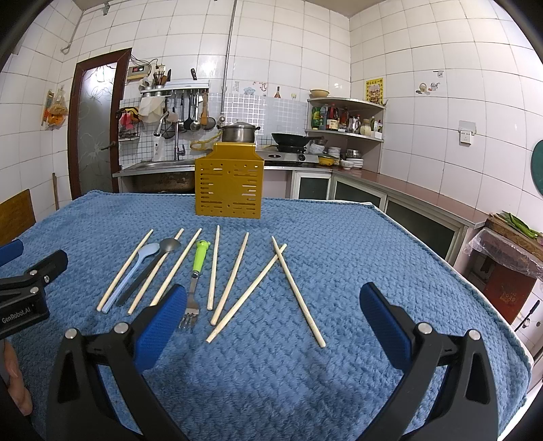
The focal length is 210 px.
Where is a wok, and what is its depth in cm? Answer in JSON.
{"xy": [292, 139], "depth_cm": 148.5}
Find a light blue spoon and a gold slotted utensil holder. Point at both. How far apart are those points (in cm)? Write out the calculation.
Light blue spoon: at (148, 250), depth ≈ 29.1 cm
Gold slotted utensil holder: at (229, 185), depth ≈ 44.1 cm
Difference in the image plane ≈ 16.3 cm
Depth difference = 44.1 - 29.1 = 15.0 cm
Total distance = √(difference in the image plane² + depth difference²) = √(16.3² + 15.0²) = 22.2 cm
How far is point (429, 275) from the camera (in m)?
0.282
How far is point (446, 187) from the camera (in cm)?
107.6
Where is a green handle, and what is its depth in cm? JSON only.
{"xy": [199, 268], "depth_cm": 27.0}
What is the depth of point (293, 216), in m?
0.502
